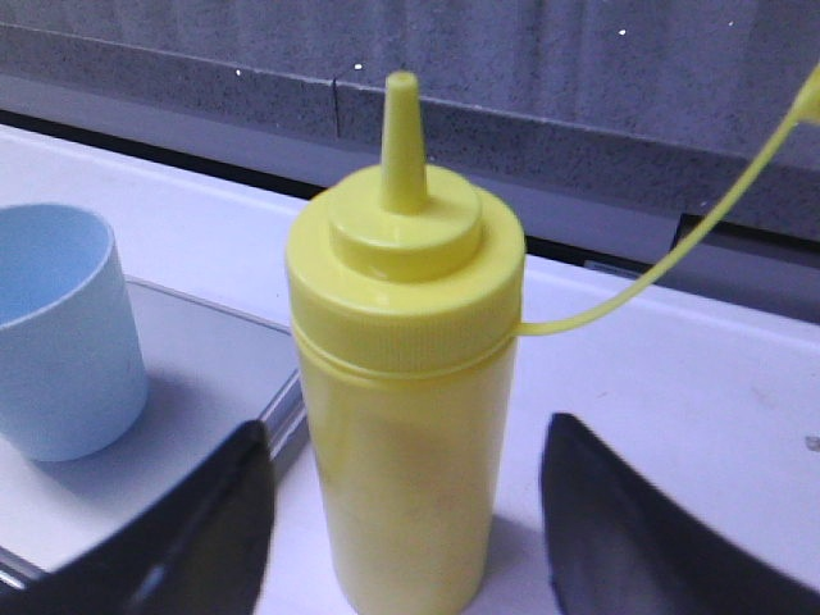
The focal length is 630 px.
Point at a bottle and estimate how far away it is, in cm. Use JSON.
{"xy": [404, 386], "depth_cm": 15.7}
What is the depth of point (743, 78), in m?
0.405
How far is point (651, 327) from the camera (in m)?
0.369
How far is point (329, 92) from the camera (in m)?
0.408
